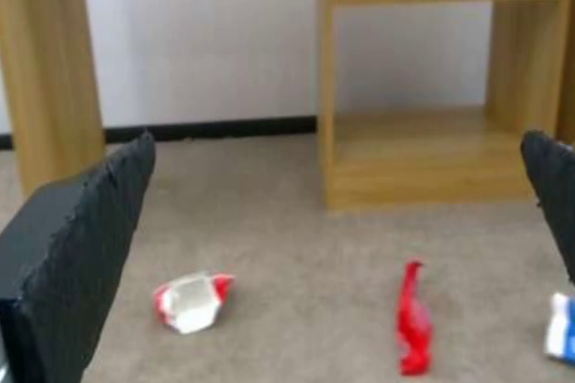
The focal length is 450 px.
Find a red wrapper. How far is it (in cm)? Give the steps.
Position in the image: (414, 320)
Opposite edges: (415, 261), (415, 375)
Size in the image = 375 − 261 = 114 px
Real size ≈ 19.7 cm
Depth = focal length × real size / size in the image = 450 × 19.7 / 114 = 77.8 cm
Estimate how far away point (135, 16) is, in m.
1.471
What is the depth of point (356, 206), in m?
1.139
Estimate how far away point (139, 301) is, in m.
0.881
